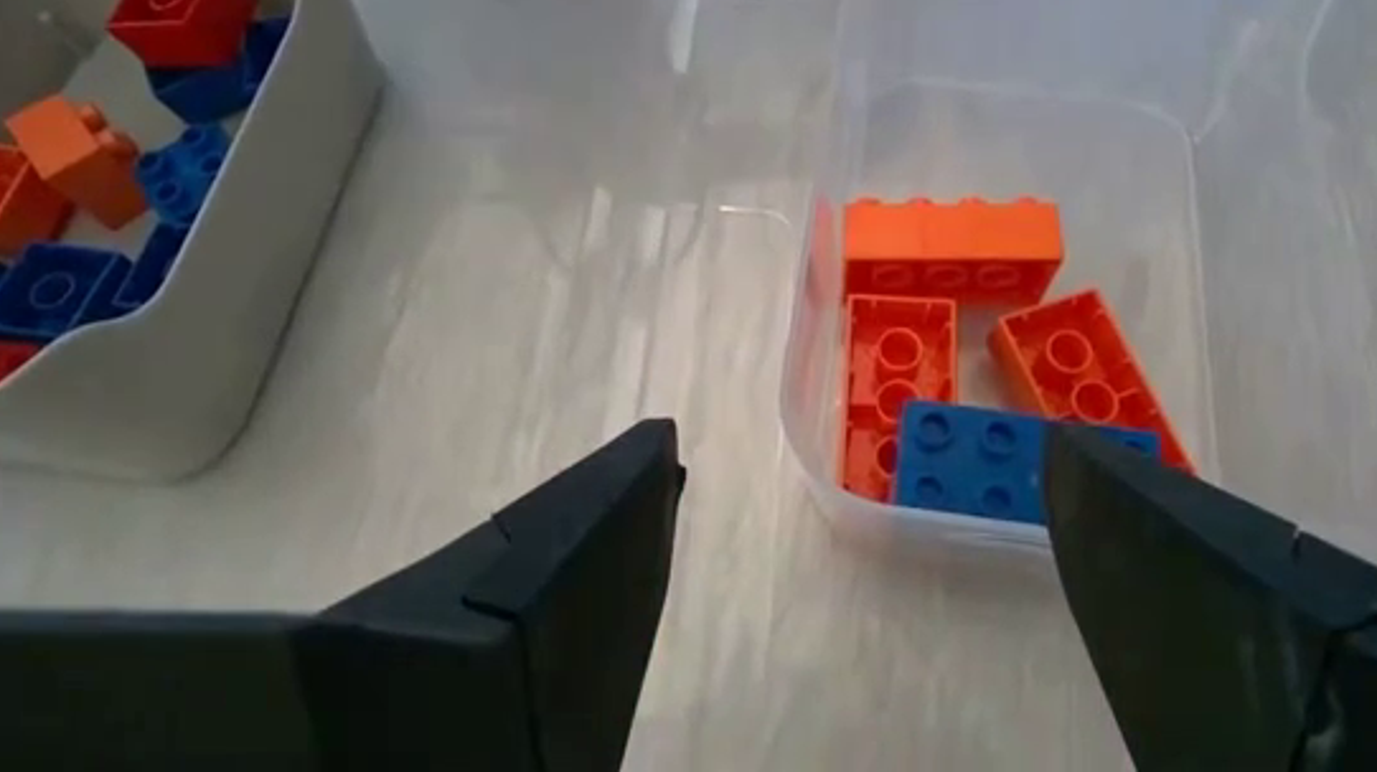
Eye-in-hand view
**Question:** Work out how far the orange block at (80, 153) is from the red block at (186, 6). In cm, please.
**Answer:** ~6.0 centimetres

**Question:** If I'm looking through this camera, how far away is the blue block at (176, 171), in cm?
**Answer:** Roughly 27.4 centimetres.

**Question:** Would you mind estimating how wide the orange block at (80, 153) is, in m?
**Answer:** Looks like 0.025 metres.

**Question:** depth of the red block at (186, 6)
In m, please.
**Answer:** The camera is 0.274 metres from the red block at (186, 6).

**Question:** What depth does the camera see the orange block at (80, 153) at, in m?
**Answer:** Around 0.266 metres.

